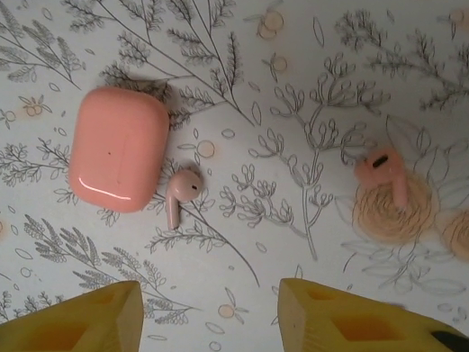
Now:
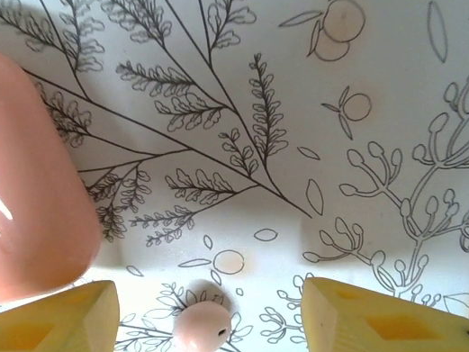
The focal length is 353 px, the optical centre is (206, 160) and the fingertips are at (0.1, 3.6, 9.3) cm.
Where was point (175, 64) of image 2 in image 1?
[193, 32]
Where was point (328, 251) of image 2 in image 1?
[263, 150]
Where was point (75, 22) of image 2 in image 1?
[152, 8]
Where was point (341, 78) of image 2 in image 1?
[272, 48]
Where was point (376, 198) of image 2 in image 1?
[290, 119]
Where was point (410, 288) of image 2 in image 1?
[313, 187]
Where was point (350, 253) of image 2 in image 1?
[276, 154]
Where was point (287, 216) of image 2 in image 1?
[241, 123]
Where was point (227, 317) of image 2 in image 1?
[200, 186]
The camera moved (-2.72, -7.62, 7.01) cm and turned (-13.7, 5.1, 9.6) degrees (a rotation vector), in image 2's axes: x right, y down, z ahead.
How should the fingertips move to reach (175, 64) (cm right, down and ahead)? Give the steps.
Same point in image 1: (193, 32)
Lens distortion: small
Corrected for the turn = (193, 32) rotated by (13.7, -5.1, -9.6) degrees = (126, -69)
Parallax in y = -69 − 64 = -133 px
Pixels from centre = -69 − 160 = -229 px
Depth = (focal length × move down − pixels from centre × move ahead) / parallax = (353 × (-7.62) − (-229) × 7.01) / (-133) = (-2689.86 − (-1605.29)) / (-133) = -1084.57 / (-133) = 8.2 cm
Right of the camera = (x − centre x) × depth / focal length = (175 − 206) × 8.2 / 353 = -0.7 cm
Down from the camera = (y − centre y) × depth / focal length = (64 − 160) × 8.2 / 353 = -2.2 cm
From the fingertips = (right, down, depth) − fingertips = (-0.7, -2.2, 8.2) − (0.1, 3.6, 9.3) = (-0.8, -5.8, -1.1) cm
Between the fingers? no
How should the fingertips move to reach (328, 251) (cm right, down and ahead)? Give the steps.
Same point in image 1: (263, 150)
Lens distortion: small
Corrected for the turn = (263, 150) rotated by (13.7, -5.1, -9.6) degrees = (223, 57)
Parallax in y = 57 − 251 = -194 px
Pixels from centre = 57 − 160 = -103 px
Depth = (focal length × move down − pixels from centre × move ahead) / parallax = (353 × (-7.62) − (-103) × 7.01) / (-194) = (-2689.86 − (-722.03)) / (-194) = -1967.83 / (-194) = 10.1 cm
Right of the camera = (x − centre x) × depth / focal length = (328 − 206) × 10.1 / 353 = 3.5 cm
Down from the camera = (y − centre y) × depth / focal length = (251 − 160) × 10.1 / 353 = 2.6 cm
From the fingertips = (right, down, depth) − fingertips = (3.5, 2.6, 10.1) − (0.1, 3.6, 9.3) = (3.4, -1.0, 0.8) cm
Between the fingers? maybe
